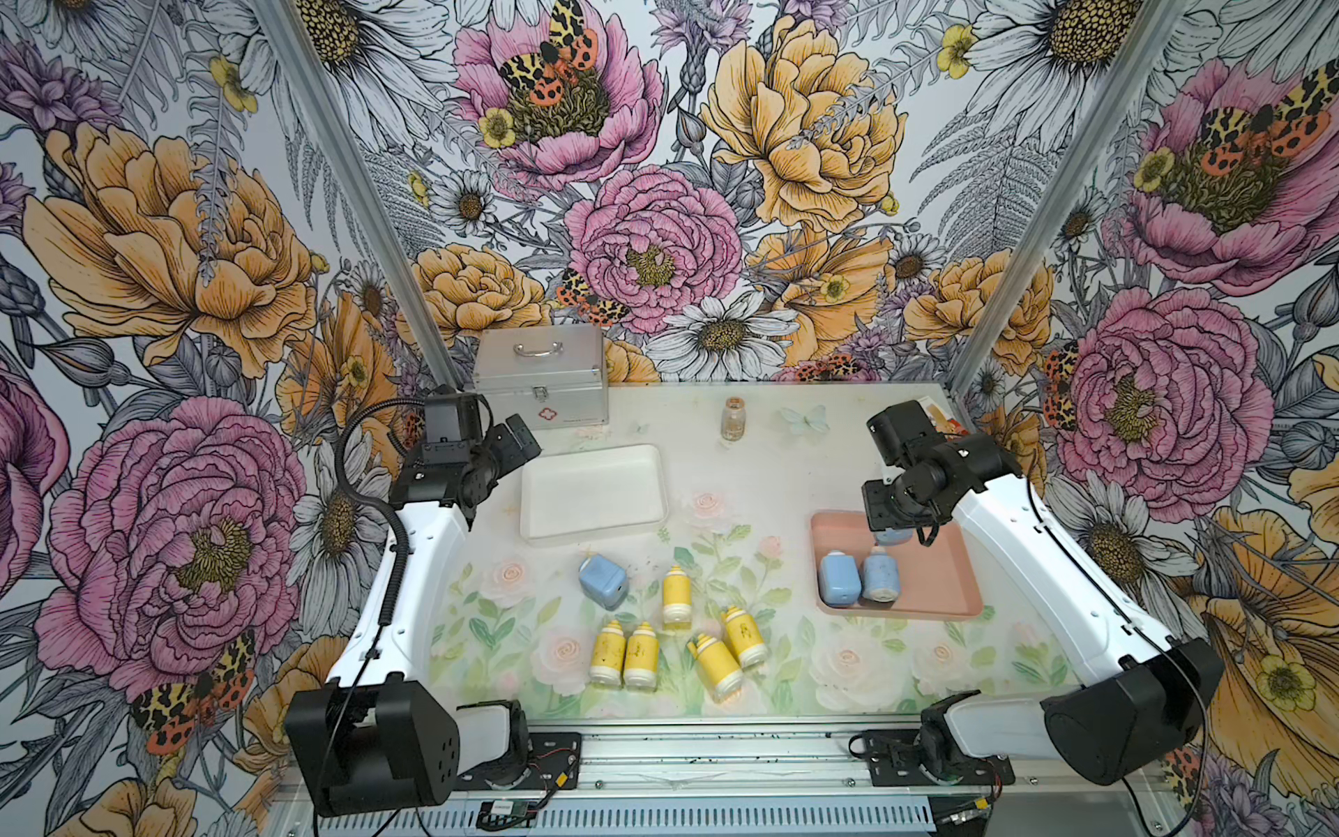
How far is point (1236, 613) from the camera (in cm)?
64.8
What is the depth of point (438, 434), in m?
0.60
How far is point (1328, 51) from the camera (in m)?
0.55
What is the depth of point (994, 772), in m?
0.74
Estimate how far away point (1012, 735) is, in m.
0.55
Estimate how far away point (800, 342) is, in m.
1.19
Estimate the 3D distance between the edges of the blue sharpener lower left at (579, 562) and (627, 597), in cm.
9.7
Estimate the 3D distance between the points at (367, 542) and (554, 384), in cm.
43.9
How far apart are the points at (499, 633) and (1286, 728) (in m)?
1.02
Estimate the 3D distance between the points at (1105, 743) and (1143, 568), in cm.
50.3
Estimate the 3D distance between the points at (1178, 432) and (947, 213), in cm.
50.6
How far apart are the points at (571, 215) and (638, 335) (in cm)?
29.4
